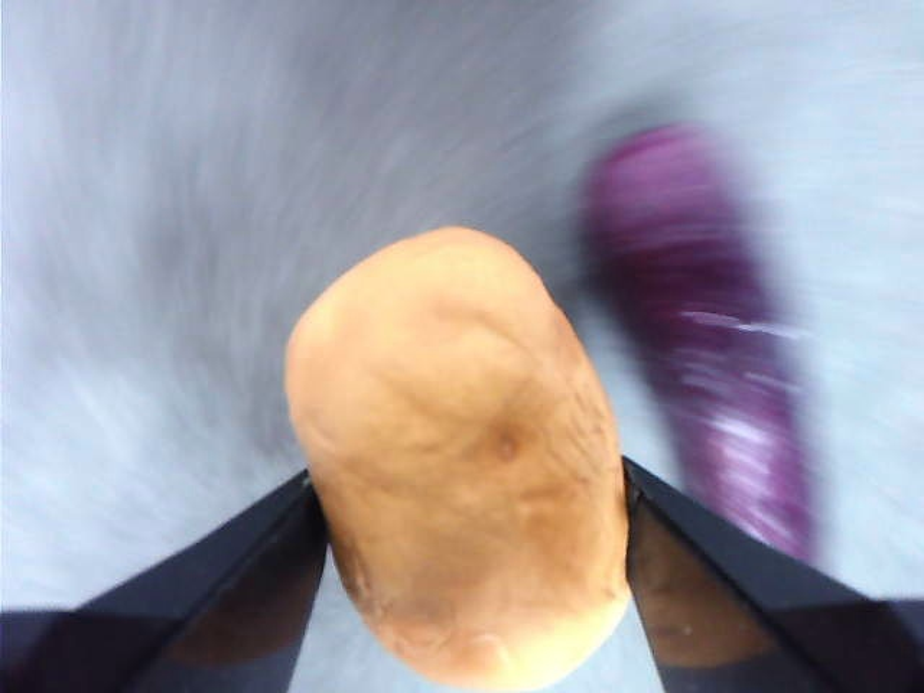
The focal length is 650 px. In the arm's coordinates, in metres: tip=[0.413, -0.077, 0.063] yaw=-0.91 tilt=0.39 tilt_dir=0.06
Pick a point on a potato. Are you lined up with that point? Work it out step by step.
Potato: pixel (462, 462)
Where the gripper would land: (472, 479)
Offset right in the picture ~ -0.008 m
Offset up in the picture ~ 0.010 m
Picture right, in the arm's axes = (cos(yaw), sin(yaw)) = (cos(-0.91), sin(-0.91)) = (0.614, -0.790)
Picture up, in the arm's axes = (-sin(yaw), cos(yaw)) = (0.790, 0.614)
Move = offset right * picture right + offset up * picture up = -0.008 * (0.614, -0.790) + 0.010 * (0.790, 0.614) = (0.003, 0.012) m
Goal = tip + move = (0.413, -0.077) + (0.003, 0.012) = (0.416, -0.065) m
Length of the move = sqrt(0.003**2 + 0.012**2) = 0.012 m
Lined up (within 0.02 m)? 0.012 < 0.02, so yes
